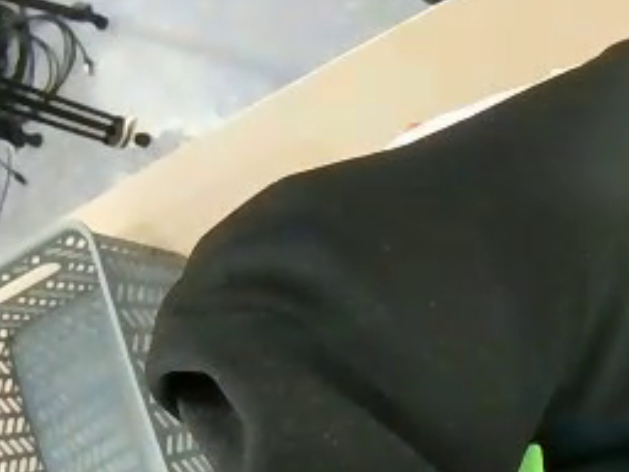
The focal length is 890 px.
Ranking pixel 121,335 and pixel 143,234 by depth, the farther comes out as pixel 143,234.
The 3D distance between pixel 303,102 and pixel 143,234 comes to 17.0cm.
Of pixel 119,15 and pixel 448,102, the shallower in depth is pixel 448,102.
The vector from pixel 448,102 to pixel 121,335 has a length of 27.1cm.
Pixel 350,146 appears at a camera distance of 63.6cm.
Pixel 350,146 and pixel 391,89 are 5.0cm apart.
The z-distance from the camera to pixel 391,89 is 62.7cm.
